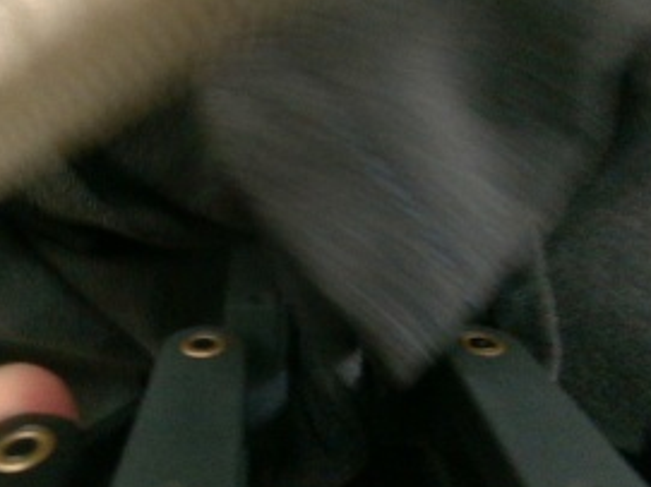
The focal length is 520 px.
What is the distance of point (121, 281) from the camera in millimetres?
95

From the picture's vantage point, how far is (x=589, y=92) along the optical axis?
97mm

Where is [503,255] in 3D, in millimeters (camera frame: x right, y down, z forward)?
(28, 2, 86)

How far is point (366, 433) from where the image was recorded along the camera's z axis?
0.263ft

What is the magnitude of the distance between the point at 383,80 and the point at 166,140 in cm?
3.9

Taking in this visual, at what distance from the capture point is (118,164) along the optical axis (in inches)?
3.64

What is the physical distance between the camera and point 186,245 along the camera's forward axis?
96 mm

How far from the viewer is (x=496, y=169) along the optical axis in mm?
89

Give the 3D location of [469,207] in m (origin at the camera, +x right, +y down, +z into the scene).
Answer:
(0.022, -0.006, 0.083)

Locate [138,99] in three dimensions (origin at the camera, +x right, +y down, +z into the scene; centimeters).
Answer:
(-3.3, -2.6, 8.8)

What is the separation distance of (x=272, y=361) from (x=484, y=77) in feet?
0.192

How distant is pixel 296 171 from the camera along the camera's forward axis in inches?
3.21

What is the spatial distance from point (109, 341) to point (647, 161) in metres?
0.106

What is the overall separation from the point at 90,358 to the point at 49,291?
1.5 centimetres

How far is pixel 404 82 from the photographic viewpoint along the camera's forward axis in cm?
8.4

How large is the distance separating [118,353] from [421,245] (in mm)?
57

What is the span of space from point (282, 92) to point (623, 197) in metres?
0.067

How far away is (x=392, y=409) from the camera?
0.260 ft
